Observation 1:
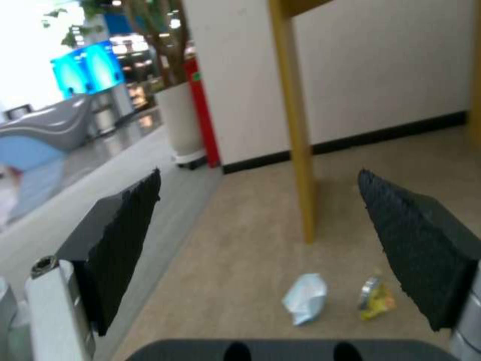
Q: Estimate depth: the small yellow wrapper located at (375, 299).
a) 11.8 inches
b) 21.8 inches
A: b)
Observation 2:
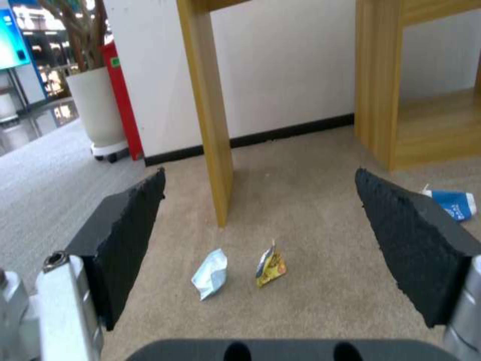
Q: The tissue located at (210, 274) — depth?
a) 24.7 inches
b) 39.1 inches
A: a)
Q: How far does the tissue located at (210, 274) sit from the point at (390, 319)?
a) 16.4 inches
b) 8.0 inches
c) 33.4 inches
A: a)
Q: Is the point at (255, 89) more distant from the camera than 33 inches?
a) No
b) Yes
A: b)
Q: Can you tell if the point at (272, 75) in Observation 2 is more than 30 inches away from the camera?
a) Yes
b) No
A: a)
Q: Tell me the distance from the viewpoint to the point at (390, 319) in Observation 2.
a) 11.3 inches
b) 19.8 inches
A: b)
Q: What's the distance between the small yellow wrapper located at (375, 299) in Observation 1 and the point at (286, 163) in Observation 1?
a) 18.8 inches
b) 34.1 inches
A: b)
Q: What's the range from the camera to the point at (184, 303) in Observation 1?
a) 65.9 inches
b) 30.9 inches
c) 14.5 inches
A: b)
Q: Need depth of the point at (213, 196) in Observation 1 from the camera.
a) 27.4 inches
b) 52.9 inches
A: b)
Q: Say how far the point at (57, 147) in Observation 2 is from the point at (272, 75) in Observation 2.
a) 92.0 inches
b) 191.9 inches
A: a)
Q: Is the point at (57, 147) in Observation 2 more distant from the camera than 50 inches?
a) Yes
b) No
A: a)
